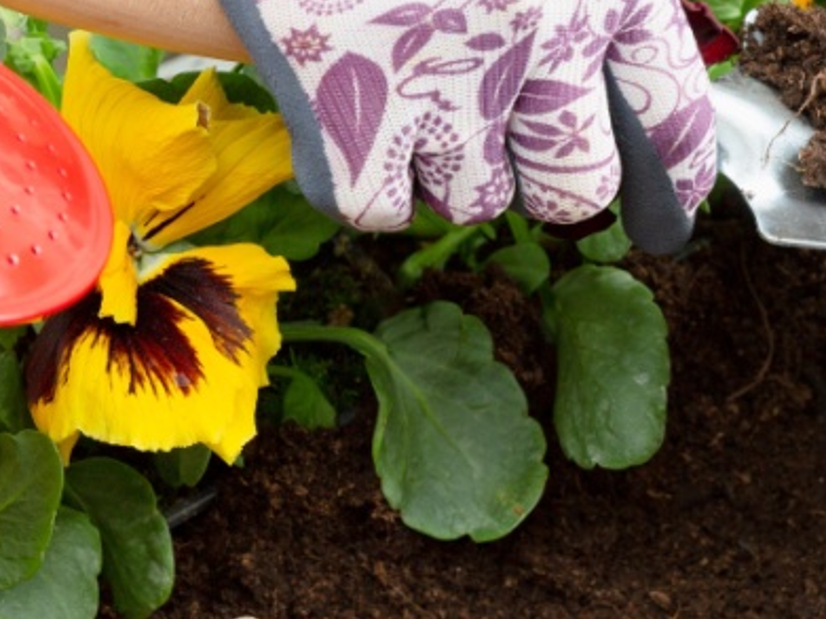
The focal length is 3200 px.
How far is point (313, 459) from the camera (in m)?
0.65
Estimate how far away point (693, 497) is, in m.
0.67
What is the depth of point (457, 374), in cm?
65.0
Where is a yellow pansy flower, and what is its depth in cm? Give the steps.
Location: (151, 294)
Edge pixels: (146, 448), (201, 74)
Apparent size = √((201 − 146)² + (448 − 74)²) = 378 px
Physical size ≈ 7.0 cm
Distance from the camera = focal length × physical size / apparent size = 3200 × 7.0 / 378 = 59.3 cm
